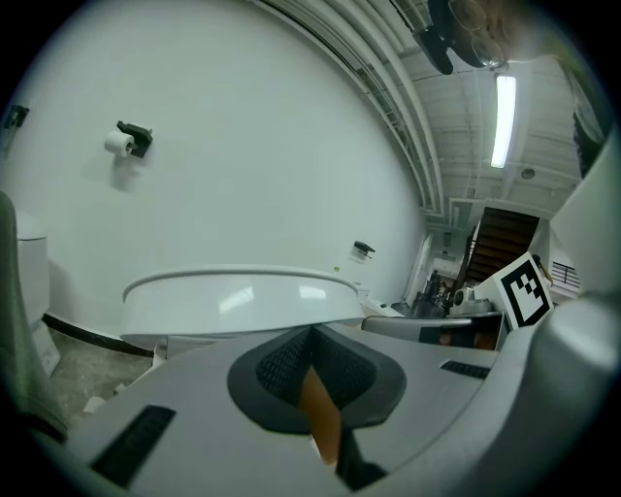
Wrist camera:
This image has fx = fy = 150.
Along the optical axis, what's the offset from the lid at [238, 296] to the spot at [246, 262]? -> 0.670 meters
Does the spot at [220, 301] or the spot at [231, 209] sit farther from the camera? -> The spot at [231, 209]
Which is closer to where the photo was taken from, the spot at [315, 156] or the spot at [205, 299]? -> The spot at [205, 299]
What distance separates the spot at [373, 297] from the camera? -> 1.898 meters
